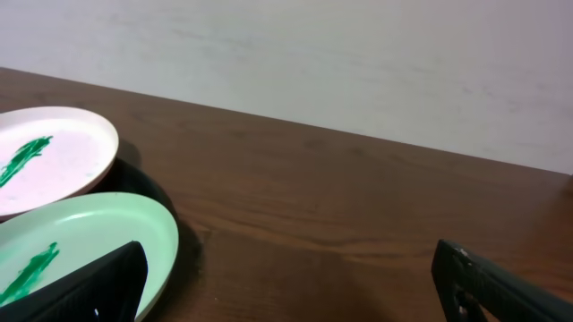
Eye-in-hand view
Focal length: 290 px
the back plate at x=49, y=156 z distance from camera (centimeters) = 35.0
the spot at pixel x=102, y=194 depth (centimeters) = 30.1
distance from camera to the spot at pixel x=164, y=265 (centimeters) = 25.2
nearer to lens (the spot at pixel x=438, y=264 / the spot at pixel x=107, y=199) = spot at pixel x=438, y=264
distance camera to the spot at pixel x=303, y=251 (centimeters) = 31.9
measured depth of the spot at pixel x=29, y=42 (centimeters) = 59.6
